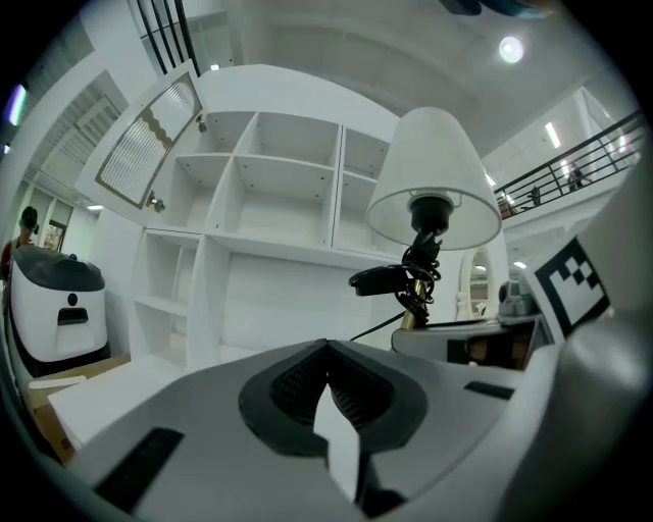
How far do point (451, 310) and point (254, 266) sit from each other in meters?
1.197

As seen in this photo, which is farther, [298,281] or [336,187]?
[298,281]

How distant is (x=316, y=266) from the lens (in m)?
0.709

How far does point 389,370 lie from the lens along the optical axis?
0.202 ft

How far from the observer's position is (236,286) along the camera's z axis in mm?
625

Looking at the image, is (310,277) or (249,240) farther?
(310,277)

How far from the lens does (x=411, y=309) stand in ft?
0.466

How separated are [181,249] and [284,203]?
1.843ft

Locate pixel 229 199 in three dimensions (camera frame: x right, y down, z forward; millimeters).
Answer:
(-374, -245, 521)

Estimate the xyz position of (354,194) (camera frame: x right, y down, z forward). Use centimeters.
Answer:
(13.2, -30.5, 65.1)

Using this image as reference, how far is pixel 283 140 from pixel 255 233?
539mm

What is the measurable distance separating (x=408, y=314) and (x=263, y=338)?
0.656 m

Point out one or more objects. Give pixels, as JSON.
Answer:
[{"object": "lamp", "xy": [429, 185]}]

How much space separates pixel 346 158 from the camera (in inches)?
30.48

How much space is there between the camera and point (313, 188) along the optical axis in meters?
0.648

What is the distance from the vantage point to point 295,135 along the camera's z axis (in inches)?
25.92

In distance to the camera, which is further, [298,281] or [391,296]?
[298,281]

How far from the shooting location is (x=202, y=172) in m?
0.540
